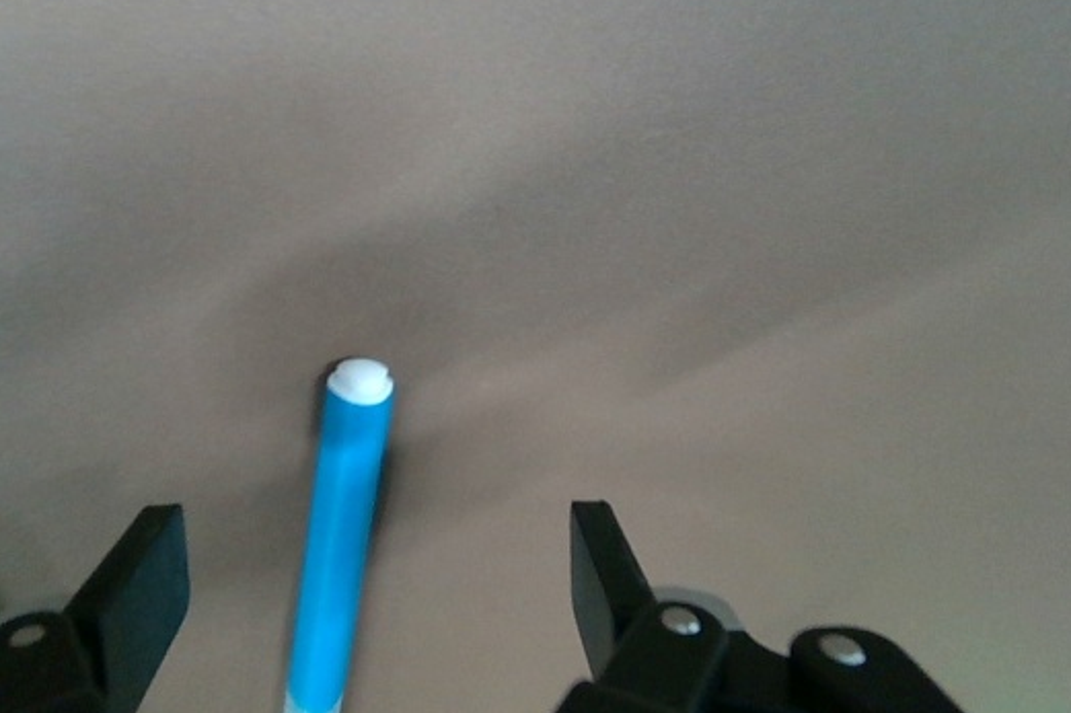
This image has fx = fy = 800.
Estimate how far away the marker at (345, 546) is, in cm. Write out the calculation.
True size ≈ 1.5 cm
Endpoints: (307, 541), (368, 550)
Apparent size = sqrt((368 - 307)^2 + (550 - 541)^2) = 62 px
Depth = focal length * true size / apparent size = 800 * 1.5 / 62 = 19.4 cm
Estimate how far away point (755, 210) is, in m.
0.194
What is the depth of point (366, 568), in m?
0.205
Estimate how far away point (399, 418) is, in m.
0.193
